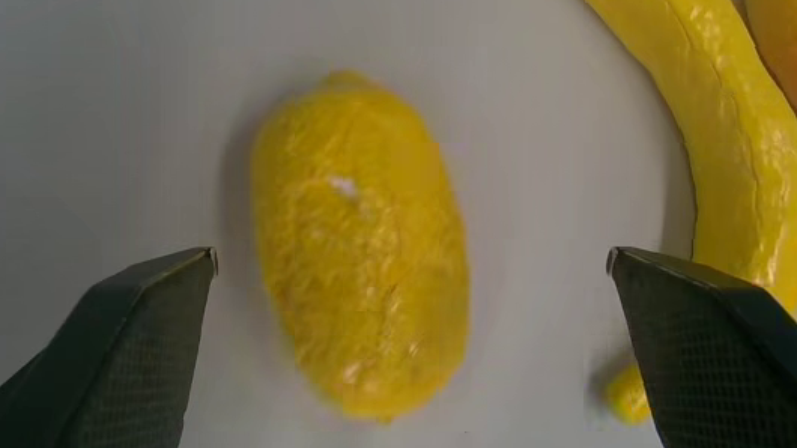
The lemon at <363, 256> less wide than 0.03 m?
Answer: no
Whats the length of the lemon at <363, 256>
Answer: 0.069 m
